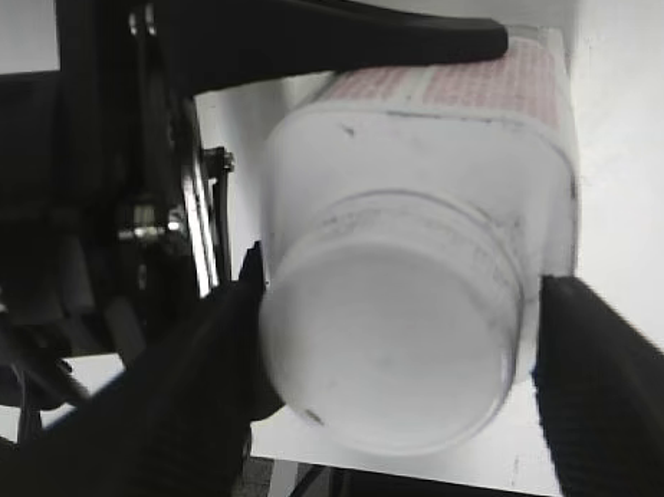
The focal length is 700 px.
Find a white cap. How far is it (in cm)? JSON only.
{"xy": [393, 361], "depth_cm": 9.6}
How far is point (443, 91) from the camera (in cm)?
12.4
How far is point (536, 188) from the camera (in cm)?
11.2
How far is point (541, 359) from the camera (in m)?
0.116
